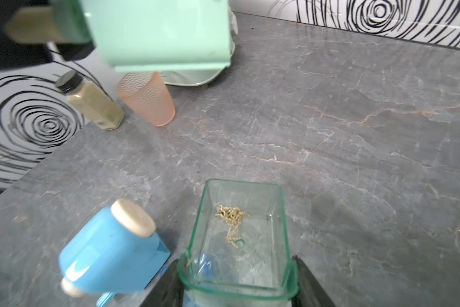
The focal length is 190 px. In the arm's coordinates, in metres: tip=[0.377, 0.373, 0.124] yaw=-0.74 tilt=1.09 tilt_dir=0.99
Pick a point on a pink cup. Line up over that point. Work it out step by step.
Pink cup: at (147, 99)
Spot straight below the gripper: (271, 283)
Error right in the image ≈ -0.164 m
Error up in the image ≈ 0.232 m
Image right, in the arm's axes = (cos(yaw), sin(yaw)) = (cos(-0.74), sin(-0.74)) = (0.738, -0.674)
Image up, in the arm's axes = (-sin(yaw), cos(yaw)) = (0.674, 0.738)
Move = error right × image right + error up × image up = -0.164 × (0.738, -0.674) + 0.232 × (0.674, 0.738) = (0.035, 0.282) m
Goal = tip + move = (0.377, 0.373) + (0.035, 0.282) = (0.412, 0.655) m
Length of the move = √(0.035² + 0.282²) = 0.284 m
Lined up before the move (within 0.02 m)? 0.284 ≥ 0.02, so no
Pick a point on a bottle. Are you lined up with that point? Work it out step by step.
Bottle: at (92, 101)
Spot straight below the gripper: (271, 283)
Error right in the image ≈ -0.292 m
Error up in the image ≈ 0.265 m
Image right, in the arm's axes = (cos(yaw), sin(yaw)) = (cos(-0.74), sin(-0.74)) = (0.738, -0.674)
Image up, in the arm's axes = (-sin(yaw), cos(yaw)) = (0.674, 0.738)
Move = error right × image right + error up × image up = -0.292 × (0.738, -0.674) + 0.265 × (0.674, 0.738) = (-0.037, 0.392) m
Goal = tip + move = (0.377, 0.373) + (-0.037, 0.392) = (0.340, 0.765) m
Length of the move = √((-0.037)² + 0.392²) = 0.394 m
Lined up (within 0.02 m)? 0.394 ≥ 0.02, so no
